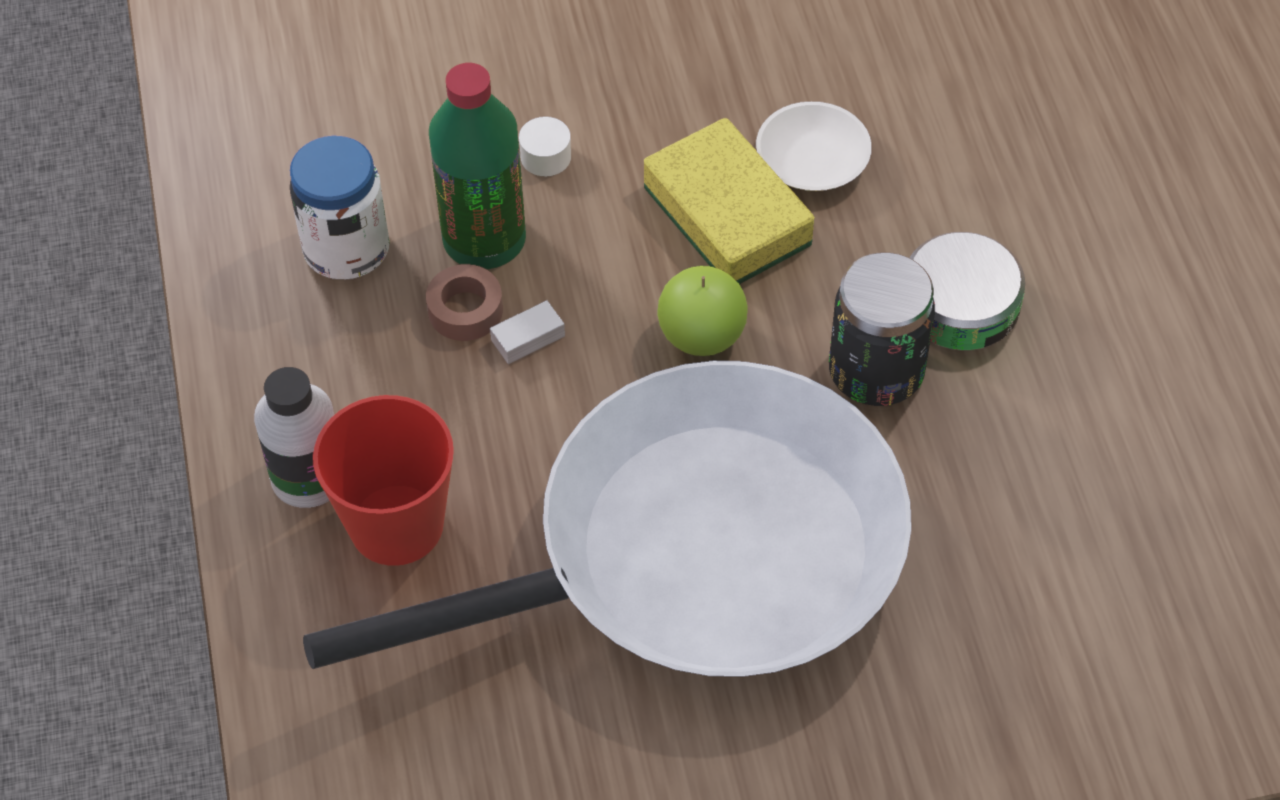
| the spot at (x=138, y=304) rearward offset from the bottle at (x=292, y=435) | 4.1 ft |
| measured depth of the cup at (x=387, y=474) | 5.2 ft |
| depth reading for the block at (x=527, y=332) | 5.4 ft |
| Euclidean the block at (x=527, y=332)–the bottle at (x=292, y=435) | 0.7 ft |
